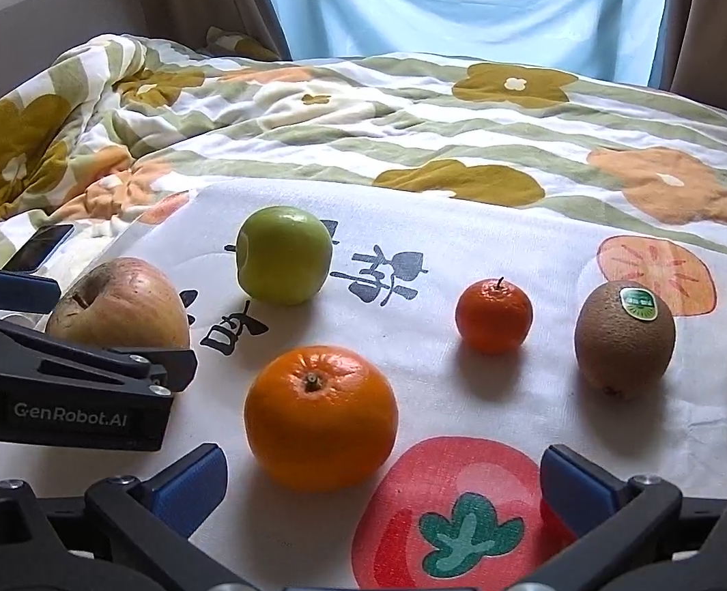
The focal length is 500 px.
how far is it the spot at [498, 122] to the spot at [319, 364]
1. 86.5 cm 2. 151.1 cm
1. 86.5 cm

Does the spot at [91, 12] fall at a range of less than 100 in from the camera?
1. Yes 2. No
1. Yes

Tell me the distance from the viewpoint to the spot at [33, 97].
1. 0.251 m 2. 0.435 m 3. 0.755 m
3. 0.755 m

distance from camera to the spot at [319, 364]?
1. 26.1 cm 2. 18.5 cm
2. 18.5 cm

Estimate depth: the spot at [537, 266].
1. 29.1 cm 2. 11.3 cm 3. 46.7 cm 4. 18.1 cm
1. 29.1 cm

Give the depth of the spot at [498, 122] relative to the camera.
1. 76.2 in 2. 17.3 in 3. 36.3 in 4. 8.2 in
3. 36.3 in

